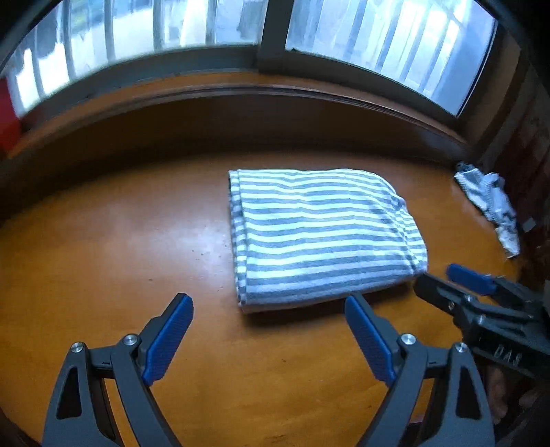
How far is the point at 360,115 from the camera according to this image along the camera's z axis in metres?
0.359

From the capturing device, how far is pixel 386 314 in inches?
9.49

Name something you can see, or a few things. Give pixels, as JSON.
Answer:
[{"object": "raised wooden window ledge", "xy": [241, 100]}, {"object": "orange wooden table", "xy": [120, 248]}, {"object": "crumpled patterned white cloth", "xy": [492, 203]}, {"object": "grey-and-white striped garment", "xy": [323, 234]}]

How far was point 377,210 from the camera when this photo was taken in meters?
0.246

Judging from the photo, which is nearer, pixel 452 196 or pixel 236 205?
pixel 236 205

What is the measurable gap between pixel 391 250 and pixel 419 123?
411 mm

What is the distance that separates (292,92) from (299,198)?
0.218 m

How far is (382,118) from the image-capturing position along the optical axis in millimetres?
365

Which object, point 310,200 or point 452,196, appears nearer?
point 310,200

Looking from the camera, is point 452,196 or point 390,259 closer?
point 390,259

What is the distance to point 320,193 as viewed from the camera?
0.812ft

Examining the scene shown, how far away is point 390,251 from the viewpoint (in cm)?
22.1

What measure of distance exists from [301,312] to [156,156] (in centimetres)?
37.6

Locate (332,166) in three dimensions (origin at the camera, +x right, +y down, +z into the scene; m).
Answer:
(0.117, -0.132, 0.385)

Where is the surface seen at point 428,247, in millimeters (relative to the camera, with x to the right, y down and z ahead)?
(293, 24, 318)

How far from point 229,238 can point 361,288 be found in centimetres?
17.8

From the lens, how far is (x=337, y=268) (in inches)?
7.83

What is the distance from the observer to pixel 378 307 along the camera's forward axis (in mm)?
246
